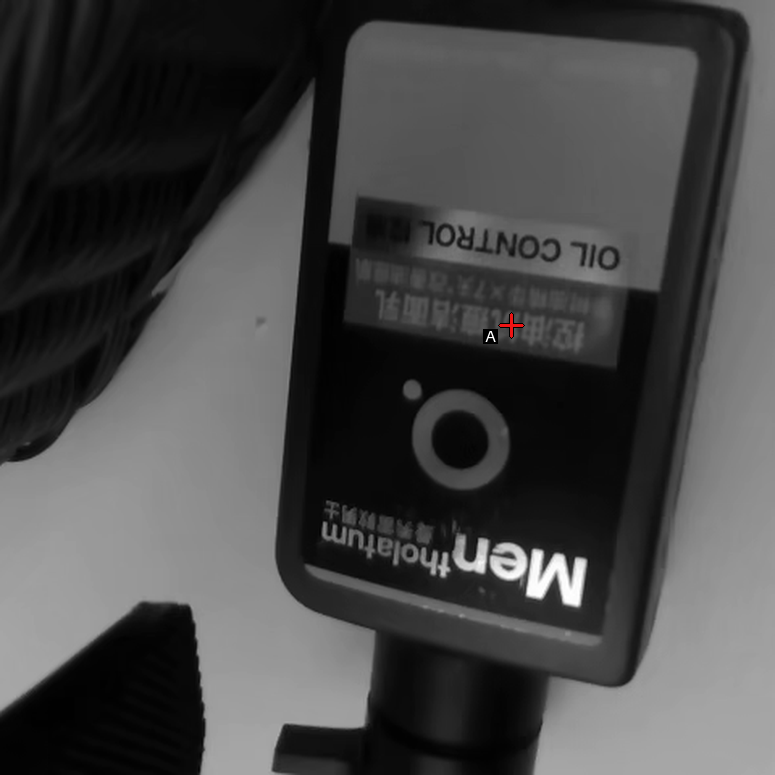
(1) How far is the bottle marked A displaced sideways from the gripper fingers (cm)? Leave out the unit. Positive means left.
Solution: -0.3
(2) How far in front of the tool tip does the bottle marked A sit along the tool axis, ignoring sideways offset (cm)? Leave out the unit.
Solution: 3.4
